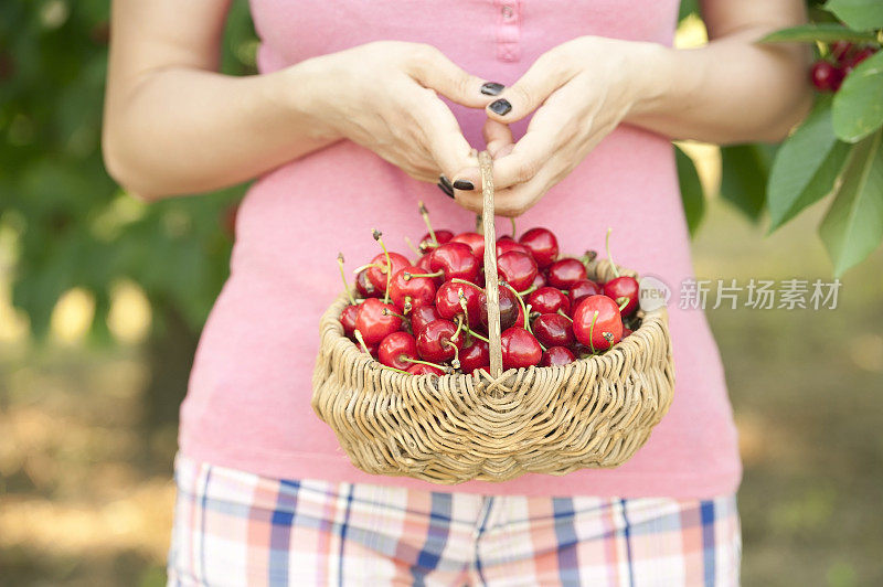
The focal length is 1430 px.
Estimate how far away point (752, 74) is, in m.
1.14
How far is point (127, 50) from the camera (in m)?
1.18
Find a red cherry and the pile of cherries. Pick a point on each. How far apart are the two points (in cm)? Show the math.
Red cherry: pixel (602, 322), depth ≈ 93.7 cm
Pile of cherries: pixel (457, 305), depth ≈ 94.6 cm
Gap across the image ≈ 9.6 cm
Depth gap = 94.6 - 93.7 = 0.9 cm
Straight-line distance = √(gap across the image² + depth gap²) = √(9.6² + 0.9²) = 9.6 cm
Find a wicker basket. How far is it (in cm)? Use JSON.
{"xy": [495, 402], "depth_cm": 87.8}
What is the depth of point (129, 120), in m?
1.16
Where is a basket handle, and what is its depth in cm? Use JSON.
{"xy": [491, 264], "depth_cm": 90.0}
